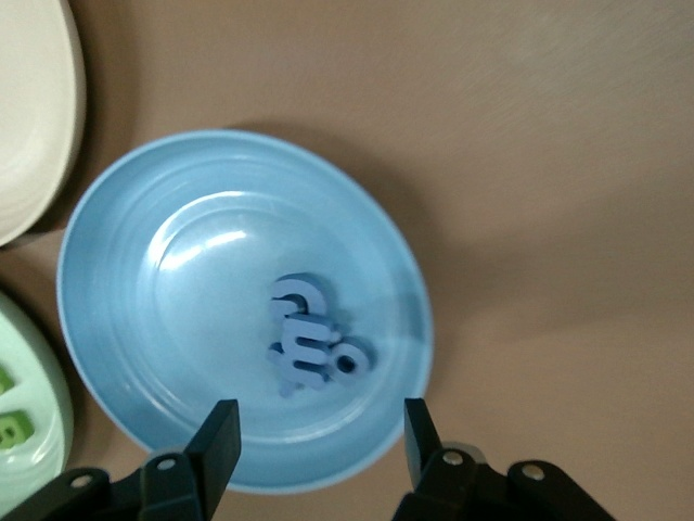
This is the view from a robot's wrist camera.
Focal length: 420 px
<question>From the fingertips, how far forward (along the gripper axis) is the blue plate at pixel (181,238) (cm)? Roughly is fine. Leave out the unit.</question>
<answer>7</answer>
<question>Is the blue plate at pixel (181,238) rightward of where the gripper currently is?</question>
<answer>Nope</answer>
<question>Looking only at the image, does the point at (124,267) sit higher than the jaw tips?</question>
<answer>Yep</answer>
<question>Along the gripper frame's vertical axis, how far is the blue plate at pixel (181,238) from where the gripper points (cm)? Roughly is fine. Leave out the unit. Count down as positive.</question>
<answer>-7</answer>
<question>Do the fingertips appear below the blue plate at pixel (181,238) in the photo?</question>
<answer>Yep</answer>
